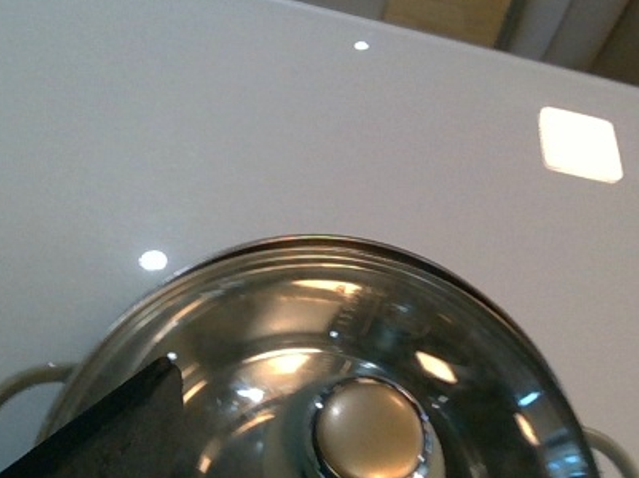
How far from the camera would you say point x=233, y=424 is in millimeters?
342
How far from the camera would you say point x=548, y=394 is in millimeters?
311
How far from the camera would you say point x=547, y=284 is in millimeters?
511
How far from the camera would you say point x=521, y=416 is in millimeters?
318
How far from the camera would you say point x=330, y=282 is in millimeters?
334
